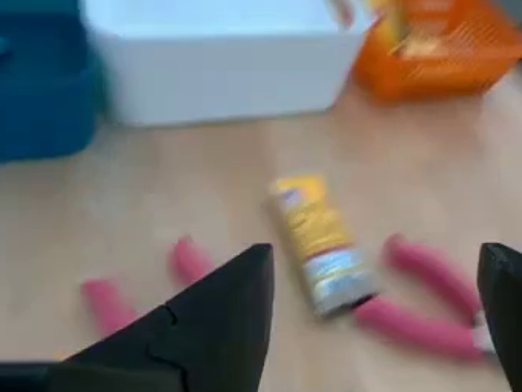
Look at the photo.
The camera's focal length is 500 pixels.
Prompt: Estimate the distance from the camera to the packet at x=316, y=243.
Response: Somewhere near 30.2 centimeters.

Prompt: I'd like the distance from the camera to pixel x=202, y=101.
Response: Pixel x=202, y=101 sits about 36.2 centimeters away.

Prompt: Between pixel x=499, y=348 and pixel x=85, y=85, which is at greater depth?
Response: Pixel x=85, y=85 is more distant.

